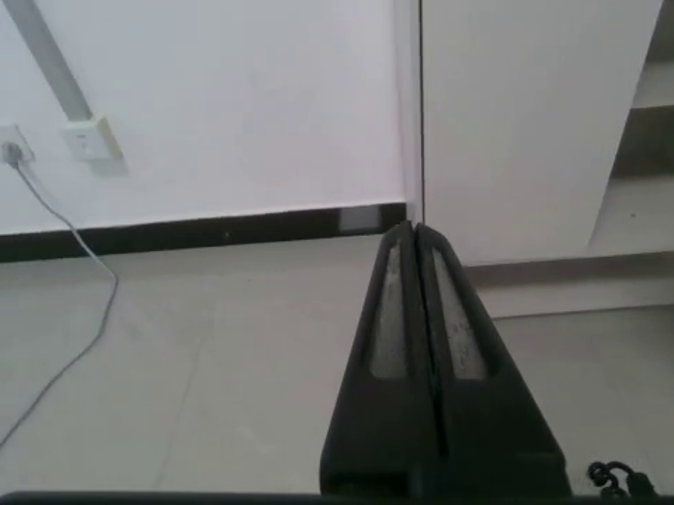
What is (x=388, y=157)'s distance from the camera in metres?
0.75

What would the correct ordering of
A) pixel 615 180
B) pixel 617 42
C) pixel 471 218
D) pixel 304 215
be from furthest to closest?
pixel 304 215
pixel 615 180
pixel 471 218
pixel 617 42

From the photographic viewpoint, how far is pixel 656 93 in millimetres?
515

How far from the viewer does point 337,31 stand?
637mm

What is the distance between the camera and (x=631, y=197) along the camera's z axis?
638mm

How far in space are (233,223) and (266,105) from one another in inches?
8.74

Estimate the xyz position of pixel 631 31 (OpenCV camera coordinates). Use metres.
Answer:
(0.273, -0.206, 0.406)

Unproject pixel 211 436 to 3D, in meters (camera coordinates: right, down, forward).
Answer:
(-0.158, 0.233, 0.588)

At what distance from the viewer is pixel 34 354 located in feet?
2.37

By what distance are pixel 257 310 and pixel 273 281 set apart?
0.06 m

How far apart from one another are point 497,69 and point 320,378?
43.9cm

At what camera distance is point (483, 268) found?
0.67 meters

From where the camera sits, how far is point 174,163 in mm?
766

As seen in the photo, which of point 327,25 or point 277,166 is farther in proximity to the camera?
point 277,166

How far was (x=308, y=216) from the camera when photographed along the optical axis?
816mm

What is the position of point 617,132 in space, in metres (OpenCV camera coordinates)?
(0.297, -0.128, 0.466)

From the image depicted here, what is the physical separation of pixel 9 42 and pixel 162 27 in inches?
8.29

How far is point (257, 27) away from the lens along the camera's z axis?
2.097 ft

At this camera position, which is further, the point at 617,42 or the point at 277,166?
the point at 277,166

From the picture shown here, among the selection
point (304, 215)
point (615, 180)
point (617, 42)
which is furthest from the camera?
point (304, 215)

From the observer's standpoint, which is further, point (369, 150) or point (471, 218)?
point (369, 150)

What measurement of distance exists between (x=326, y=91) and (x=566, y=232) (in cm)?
39.3

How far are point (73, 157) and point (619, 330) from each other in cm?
87.3
